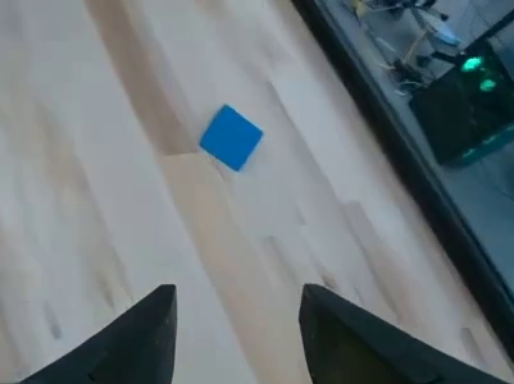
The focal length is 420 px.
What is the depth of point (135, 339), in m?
0.07
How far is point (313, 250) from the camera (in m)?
0.26
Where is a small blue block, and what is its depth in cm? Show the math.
Pixel: (232, 136)
Endpoints: (209, 122), (252, 154)
Span in the image = √((252 - 209)² + (154 - 122)²) = 54 px
Real span ≈ 3.4 cm
Depth = focal length × real span / span in the image = 420 × 3.4 / 54 = 26.4 cm
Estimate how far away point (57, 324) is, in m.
0.17
